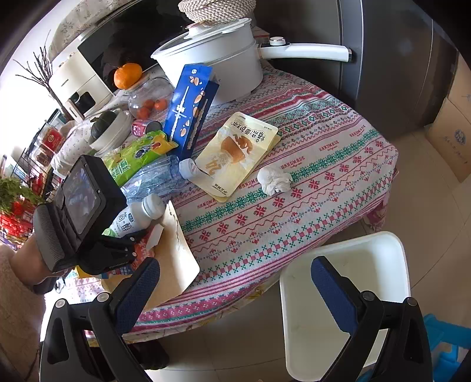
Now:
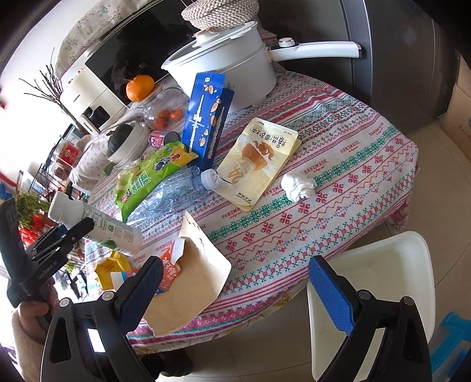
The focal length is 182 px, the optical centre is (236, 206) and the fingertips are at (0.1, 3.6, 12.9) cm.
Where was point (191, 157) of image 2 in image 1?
[171, 146]
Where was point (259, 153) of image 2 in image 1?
[237, 146]
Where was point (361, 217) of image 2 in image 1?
[335, 214]
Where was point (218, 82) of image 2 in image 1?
[204, 74]
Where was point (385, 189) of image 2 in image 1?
[361, 188]
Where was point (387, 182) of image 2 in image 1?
[364, 181]
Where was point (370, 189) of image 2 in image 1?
[346, 187]
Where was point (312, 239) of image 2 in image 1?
[285, 232]
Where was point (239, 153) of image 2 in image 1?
[218, 145]
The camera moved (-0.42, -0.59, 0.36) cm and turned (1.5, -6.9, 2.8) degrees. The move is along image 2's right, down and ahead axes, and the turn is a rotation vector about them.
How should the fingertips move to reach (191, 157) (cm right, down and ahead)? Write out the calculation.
Match in image 1: (171, 146)
Lens distortion: small
With the camera's turn undone = (171, 146) rotated by (-1.5, 6.9, -2.8) degrees = (193, 156)
Parallax in x = 193 - 191 = 2 px, too small to triangulate
Estimated depth ~ 30.0 cm
Right of the camera ~ -7.7 cm
Down from the camera ~ -8.5 cm
From the fingertips = (right, down, depth) - fingertips = (-7.7, -8.5, 30.0) - (0.1, 3.6, 12.9) = (-7.8, -12.1, 17.1) cm
Between the fingers? no
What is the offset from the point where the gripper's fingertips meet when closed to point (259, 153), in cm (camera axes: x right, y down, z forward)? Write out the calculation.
Match in image 1: (237, 146)
Lens distortion: small
With the camera's turn undone = (237, 146) rotated by (-1.5, 6.9, -2.8) degrees = (256, 150)
Parallax in x = 256 - 259 = -3 px, too small to triangulate
Estimated depth ~ 28.4 cm
Right of the camera ~ 3.7 cm
Down from the camera ~ -8.7 cm
From the fingertips = (right, down, depth) - fingertips = (3.7, -8.7, 28.4) - (0.1, 3.6, 12.9) = (3.6, -12.3, 15.5) cm
Between the fingers? no
